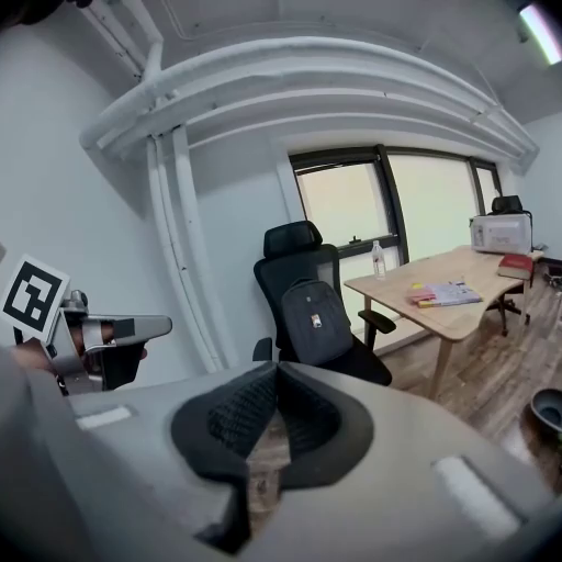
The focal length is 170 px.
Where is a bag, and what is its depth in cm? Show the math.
Pixel: (314, 313)
Edge pixels: (300, 280), (330, 359)
Apparent span = √((330 − 300)² + (359 − 280)²) = 85 px
True span ≈ 45.4 cm
Depth = focal length × true span ÷ apparent span = 170 × 45.4 ÷ 85 = 90.8 cm
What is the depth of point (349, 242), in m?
1.392
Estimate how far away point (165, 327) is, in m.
0.168
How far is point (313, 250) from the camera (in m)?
1.008
